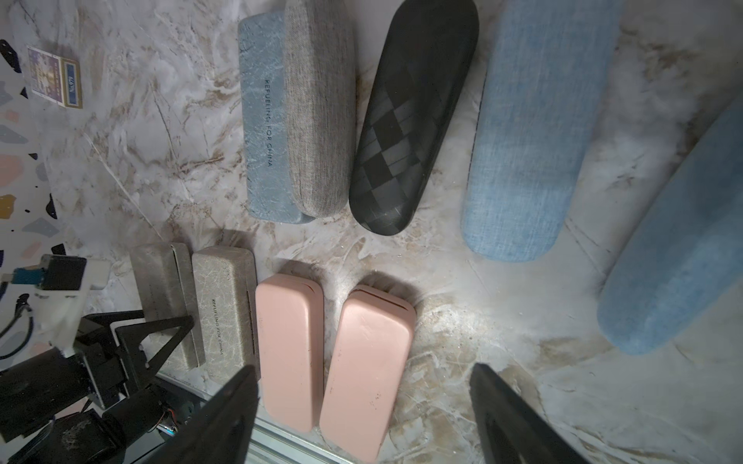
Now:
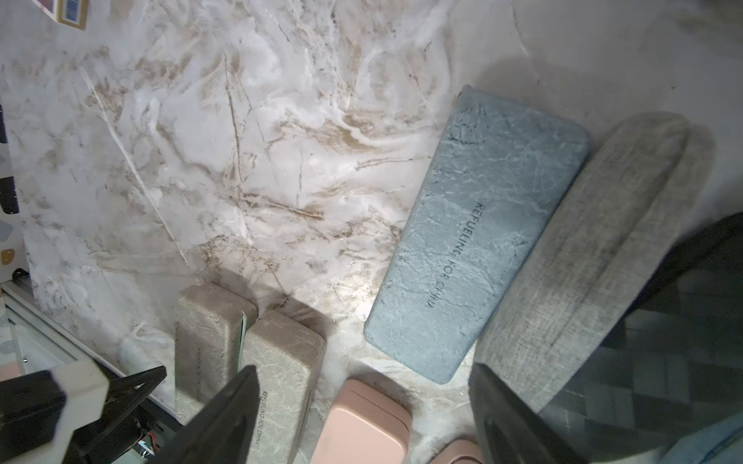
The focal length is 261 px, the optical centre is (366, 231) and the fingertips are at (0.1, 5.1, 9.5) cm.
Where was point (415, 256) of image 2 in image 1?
[252, 135]
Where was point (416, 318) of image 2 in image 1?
[268, 178]
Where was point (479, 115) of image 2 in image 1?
[247, 30]
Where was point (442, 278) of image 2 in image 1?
[268, 141]
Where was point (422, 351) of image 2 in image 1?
[279, 202]
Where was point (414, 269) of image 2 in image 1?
[254, 144]
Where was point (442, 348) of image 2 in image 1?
[286, 191]
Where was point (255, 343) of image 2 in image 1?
[197, 260]
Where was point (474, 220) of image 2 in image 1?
[268, 92]
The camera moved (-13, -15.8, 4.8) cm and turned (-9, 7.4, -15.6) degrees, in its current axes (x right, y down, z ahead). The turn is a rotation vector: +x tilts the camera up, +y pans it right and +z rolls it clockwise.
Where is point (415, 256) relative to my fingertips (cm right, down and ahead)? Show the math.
In image 1: (252, 135)
Lens distortion: small
With the camera's turn undone = (252, 135) rotated by (9, -7.4, 15.6) degrees = (239, 40)
Parallax in y = 40 - 256 = -216 px
Pixels from centre = 40 - 231 = -191 px
Depth = (focal length * move down - pixels from centre * move ahead) / parallax = (261 * (-15.8) - (-191) * 4.8) / (-216) = (-4123.8 - (-916.8)) / (-216) = -3207 / (-216) = 14.8 cm
Right of the camera = (x - centre x) * depth / focal length = (415 - 366) * 14.8 / 261 = 2.8 cm
Down from the camera = (y - centre y) * depth / focal length = (256 - 231) * 14.8 / 261 = 1.4 cm
Offset = (right, down, depth) - fingertips = (2.8, 1.4, 14.8) - (0.1, 5.1, 9.5) = (2.7, -3.7, 5.3) cm
Between the fingers? no
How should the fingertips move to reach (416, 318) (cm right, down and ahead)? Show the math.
In image 1: (268, 178)
Lens distortion: small
With the camera's turn undone = (268, 178) rotated by (9, -7.4, 15.6) degrees = (247, 97)
Parallax in y = 97 - 318 = -221 px
Pixels from centre = 97 - 231 = -134 px
Depth = (focal length * move down - pixels from centre * move ahead) / parallax = (261 * (-15.8) - (-134) * 4.8) / (-221) = (-4123.8 - (-643.2)) / (-221) = -3480.6 / (-221) = 15.7 cm
Right of the camera ~ 3.1 cm
Down from the camera ~ 4.9 cm
Offset = (right, down, depth) - fingertips = (3.1, 4.9, 15.7) - (0.1, 5.1, 9.5) = (3.0, -0.2, 6.2) cm
Between the fingers? no
